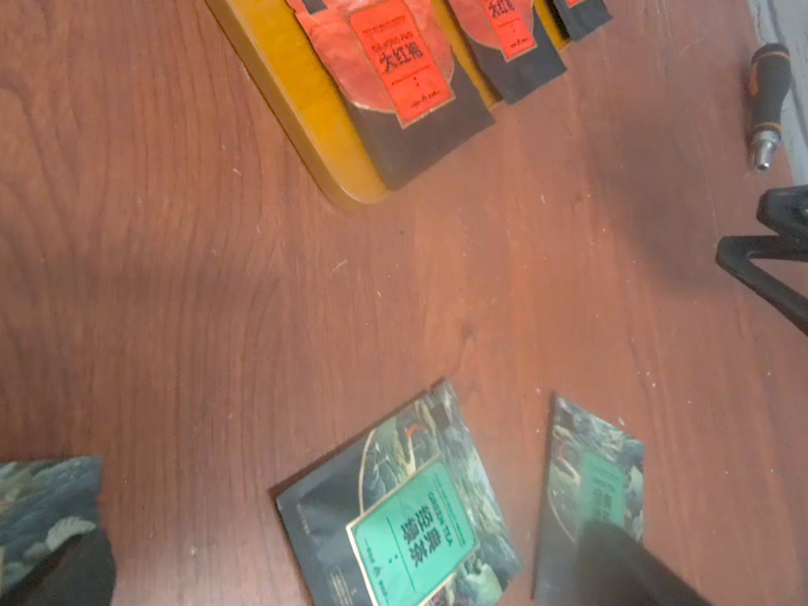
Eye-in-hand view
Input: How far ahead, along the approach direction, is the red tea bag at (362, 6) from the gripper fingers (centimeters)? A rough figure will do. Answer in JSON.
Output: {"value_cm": 18}
